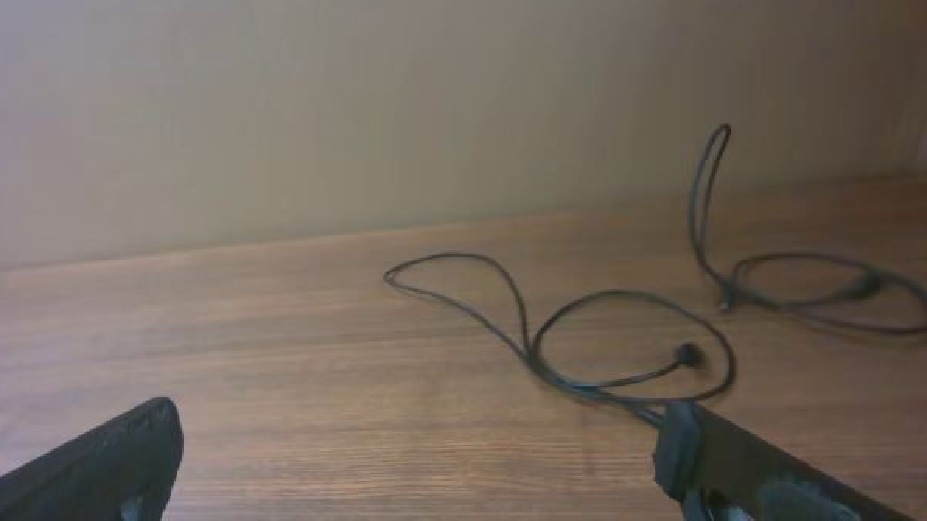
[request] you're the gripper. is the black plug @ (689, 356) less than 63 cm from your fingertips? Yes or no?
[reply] yes
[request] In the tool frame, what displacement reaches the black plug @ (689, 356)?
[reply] right: 18.4 cm; down: 15.2 cm; forward: 21.8 cm
